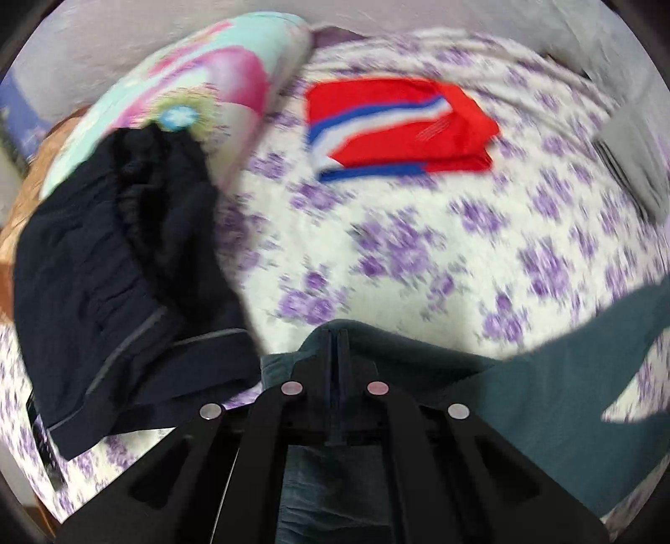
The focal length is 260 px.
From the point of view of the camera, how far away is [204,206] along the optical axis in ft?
0.50

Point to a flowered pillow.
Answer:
[188,96]

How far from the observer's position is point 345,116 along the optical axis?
27.2 cm

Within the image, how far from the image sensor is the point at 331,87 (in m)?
0.29

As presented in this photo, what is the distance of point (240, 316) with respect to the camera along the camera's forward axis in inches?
7.11

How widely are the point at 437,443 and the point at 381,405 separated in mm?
23

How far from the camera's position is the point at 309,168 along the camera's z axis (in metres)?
0.25

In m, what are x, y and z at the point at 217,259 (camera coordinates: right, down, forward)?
(-0.090, -0.012, 0.188)

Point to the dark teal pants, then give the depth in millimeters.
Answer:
(523, 401), 143 millimeters

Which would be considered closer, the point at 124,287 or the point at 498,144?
the point at 124,287

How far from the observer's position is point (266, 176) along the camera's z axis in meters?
0.25

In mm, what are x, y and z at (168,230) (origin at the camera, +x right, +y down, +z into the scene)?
(-102, -28, 135)

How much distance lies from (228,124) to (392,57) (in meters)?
0.32

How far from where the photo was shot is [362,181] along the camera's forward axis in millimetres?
246

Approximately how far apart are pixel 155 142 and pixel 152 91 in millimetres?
144

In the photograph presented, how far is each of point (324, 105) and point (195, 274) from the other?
26.9 centimetres

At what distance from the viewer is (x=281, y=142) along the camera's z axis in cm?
27.9

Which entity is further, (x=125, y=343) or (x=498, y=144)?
(x=498, y=144)

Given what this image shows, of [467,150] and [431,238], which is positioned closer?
[431,238]

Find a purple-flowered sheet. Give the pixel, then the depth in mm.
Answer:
(418, 250), 209 mm
